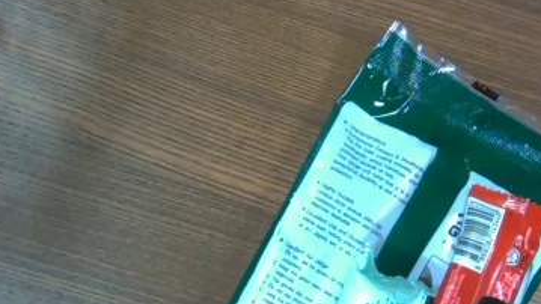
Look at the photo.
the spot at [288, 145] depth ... 25.9 centimeters.
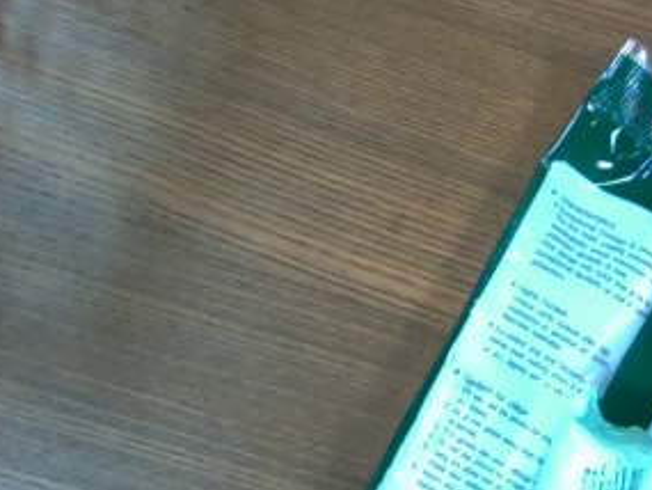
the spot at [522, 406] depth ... 22.9 centimeters.
